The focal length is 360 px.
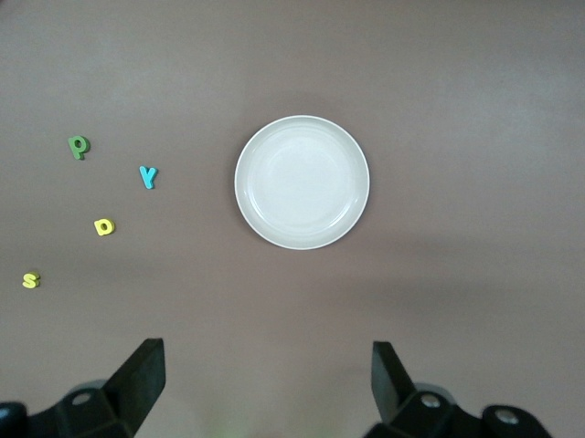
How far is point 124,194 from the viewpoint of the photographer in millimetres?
543

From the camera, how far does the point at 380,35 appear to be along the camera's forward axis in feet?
1.645

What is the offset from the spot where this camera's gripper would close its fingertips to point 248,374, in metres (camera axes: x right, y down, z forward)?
(-0.070, 0.207, 0.445)

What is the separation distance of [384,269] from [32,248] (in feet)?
1.852

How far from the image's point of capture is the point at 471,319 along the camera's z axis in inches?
23.28

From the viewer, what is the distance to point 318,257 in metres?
0.567

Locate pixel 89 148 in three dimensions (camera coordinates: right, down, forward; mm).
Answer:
(-309, -109, 527)

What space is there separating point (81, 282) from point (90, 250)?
2.29 inches

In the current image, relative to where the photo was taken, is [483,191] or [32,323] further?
[32,323]

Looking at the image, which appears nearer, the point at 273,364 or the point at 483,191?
the point at 483,191

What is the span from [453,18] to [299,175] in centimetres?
31.3

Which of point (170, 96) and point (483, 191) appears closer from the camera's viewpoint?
point (170, 96)

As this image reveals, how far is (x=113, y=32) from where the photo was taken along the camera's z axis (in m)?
0.496

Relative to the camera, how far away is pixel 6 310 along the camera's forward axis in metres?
0.580

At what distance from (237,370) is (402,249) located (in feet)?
1.137

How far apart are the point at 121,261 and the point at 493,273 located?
0.604 meters

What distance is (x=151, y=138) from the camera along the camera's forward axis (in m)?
0.527

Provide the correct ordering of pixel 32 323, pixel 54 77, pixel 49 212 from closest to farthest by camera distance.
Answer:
1. pixel 54 77
2. pixel 49 212
3. pixel 32 323

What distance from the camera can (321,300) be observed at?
1.908 ft

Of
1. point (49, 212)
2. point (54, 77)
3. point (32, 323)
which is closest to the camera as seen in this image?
point (54, 77)

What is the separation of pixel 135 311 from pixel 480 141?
0.611 meters

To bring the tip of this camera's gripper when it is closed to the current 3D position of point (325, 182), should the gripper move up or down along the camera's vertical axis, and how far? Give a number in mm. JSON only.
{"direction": "up", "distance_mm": 117}

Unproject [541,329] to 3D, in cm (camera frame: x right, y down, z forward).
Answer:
(42.0, 18.7, 59.6)

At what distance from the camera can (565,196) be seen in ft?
1.811

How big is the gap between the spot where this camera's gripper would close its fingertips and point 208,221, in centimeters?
41.3

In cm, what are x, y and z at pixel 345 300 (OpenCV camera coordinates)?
(8.4, 13.2, 58.2)

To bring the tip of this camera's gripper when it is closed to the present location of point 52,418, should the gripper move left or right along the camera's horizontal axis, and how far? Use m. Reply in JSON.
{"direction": "left", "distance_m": 0.059}
